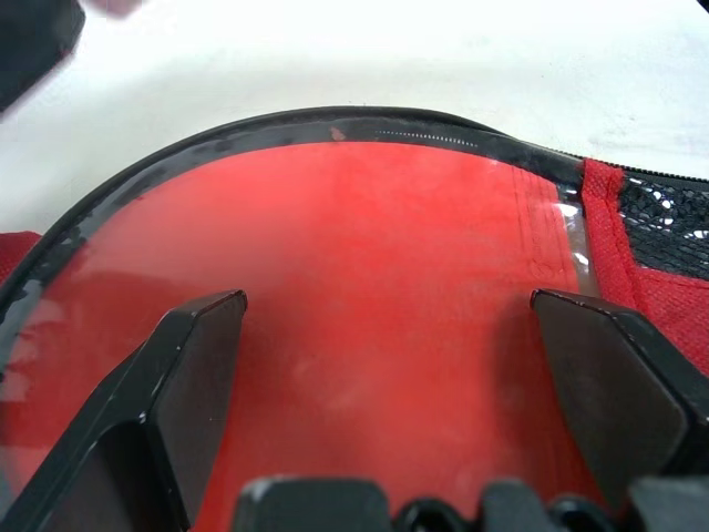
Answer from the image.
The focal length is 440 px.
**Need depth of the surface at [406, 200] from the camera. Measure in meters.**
0.125 m.

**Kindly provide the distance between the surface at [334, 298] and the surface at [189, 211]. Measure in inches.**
2.2 in.

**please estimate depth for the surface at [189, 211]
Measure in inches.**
5.1 in.

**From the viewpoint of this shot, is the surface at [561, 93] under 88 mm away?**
No.

